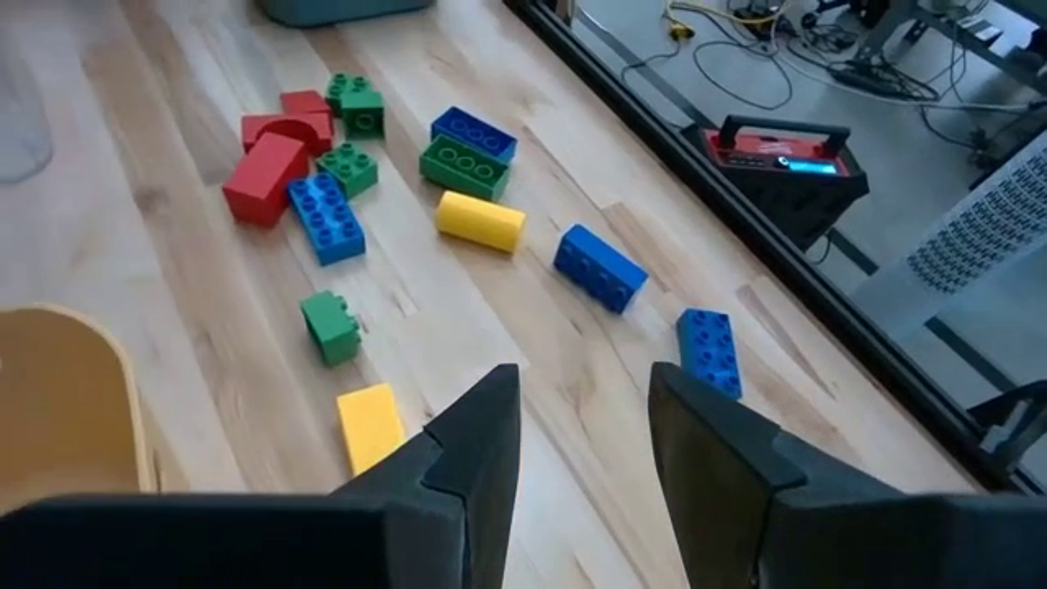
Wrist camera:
1. Answer true or false: the blue block near x=591, y=262 is to the right of the small green block near x=347, y=162.
True
2. With only leftward moves allowed in the camera's view, which of the blue block near x=591, y=262 or the small green block near x=347, y=162 should be moved to close the gap between them?
The blue block
